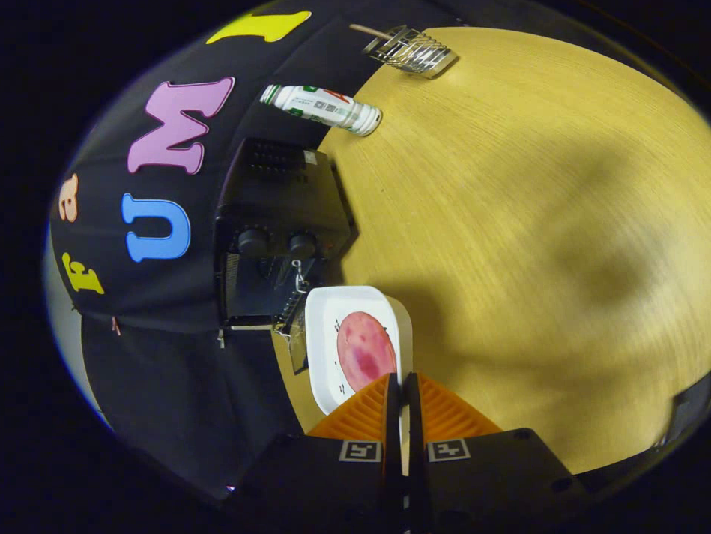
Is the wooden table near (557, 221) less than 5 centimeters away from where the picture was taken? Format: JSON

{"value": false}

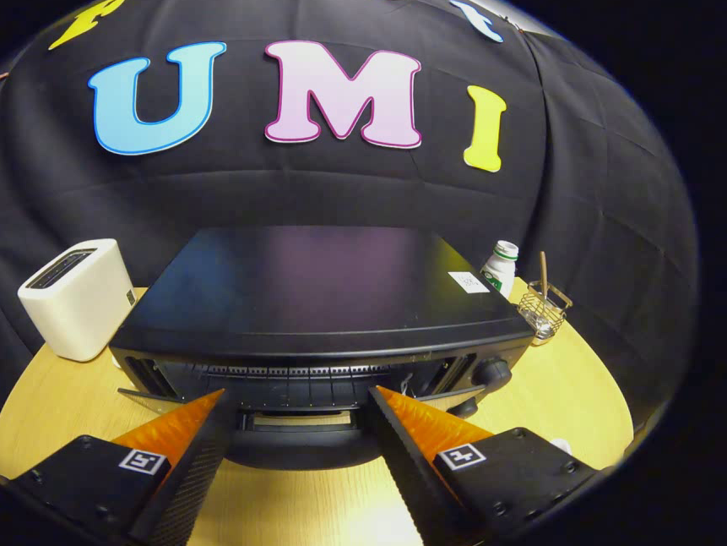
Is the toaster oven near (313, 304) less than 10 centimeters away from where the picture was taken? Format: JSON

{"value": false}

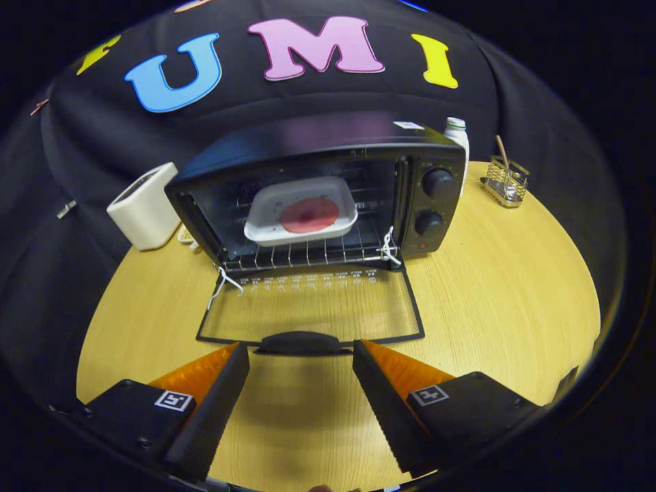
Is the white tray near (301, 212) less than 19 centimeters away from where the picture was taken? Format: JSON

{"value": false}

